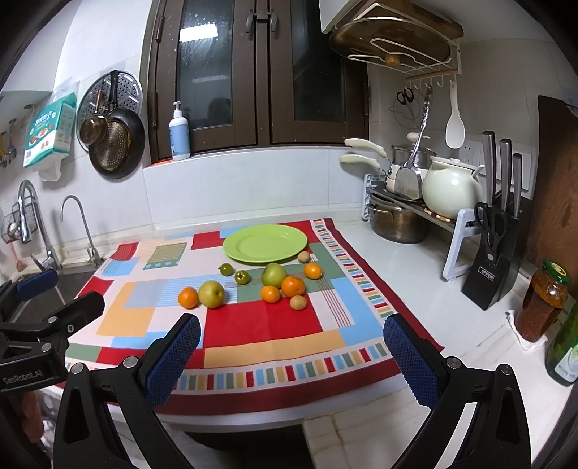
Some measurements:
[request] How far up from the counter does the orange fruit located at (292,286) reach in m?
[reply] approx. 0.038 m
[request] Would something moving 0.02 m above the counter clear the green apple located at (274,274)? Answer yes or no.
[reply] no
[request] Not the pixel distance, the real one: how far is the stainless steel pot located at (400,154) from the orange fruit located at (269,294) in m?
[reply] approx. 0.516 m
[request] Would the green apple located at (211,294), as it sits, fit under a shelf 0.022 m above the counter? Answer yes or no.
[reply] no
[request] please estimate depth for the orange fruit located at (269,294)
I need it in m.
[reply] approx. 0.380 m
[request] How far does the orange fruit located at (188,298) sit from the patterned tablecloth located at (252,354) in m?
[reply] approx. 0.160 m
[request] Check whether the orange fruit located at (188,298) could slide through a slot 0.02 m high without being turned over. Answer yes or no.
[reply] no
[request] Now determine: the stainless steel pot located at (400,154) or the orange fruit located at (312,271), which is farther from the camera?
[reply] the stainless steel pot
